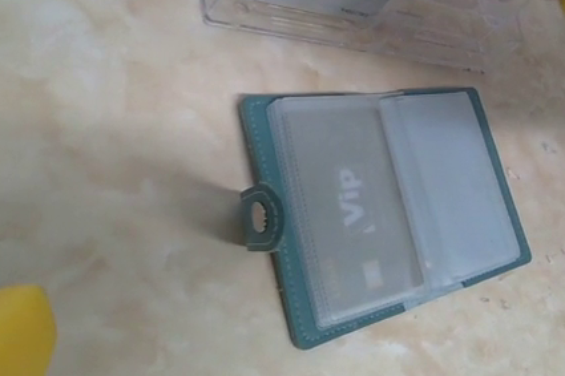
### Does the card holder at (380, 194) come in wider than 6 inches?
Nope.

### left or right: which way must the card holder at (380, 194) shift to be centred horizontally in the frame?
Left.

